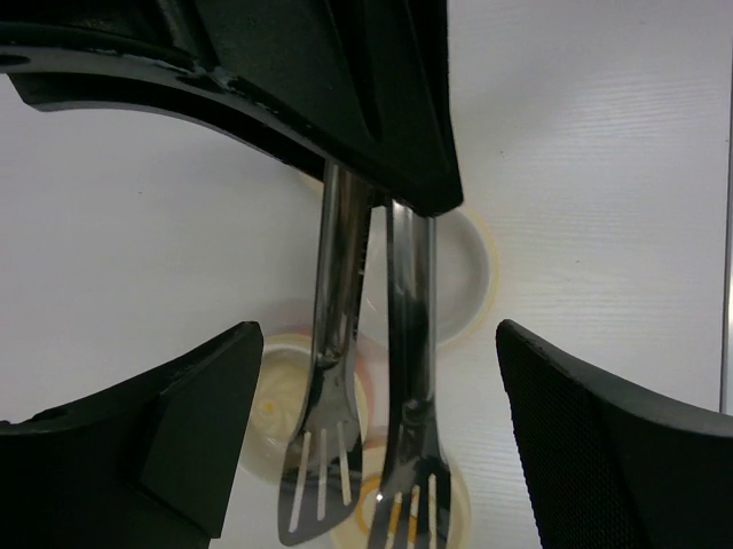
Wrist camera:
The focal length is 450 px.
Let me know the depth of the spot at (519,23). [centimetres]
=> around 34.0 cm
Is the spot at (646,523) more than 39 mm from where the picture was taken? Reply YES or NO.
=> YES
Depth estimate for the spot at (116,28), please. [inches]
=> around 3.2 in
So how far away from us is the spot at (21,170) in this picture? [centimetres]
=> around 43.5 cm
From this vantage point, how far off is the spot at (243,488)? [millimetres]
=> around 391 mm
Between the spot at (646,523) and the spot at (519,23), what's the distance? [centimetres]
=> around 36.5 cm
